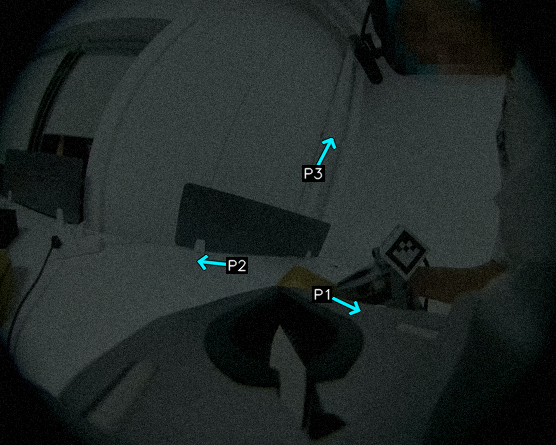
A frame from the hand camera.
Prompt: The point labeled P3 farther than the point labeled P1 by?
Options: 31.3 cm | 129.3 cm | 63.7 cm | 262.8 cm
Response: 63.7 cm

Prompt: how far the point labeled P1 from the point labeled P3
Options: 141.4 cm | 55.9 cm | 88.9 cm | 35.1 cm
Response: 88.9 cm

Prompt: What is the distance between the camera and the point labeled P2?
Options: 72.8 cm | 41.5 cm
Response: 41.5 cm

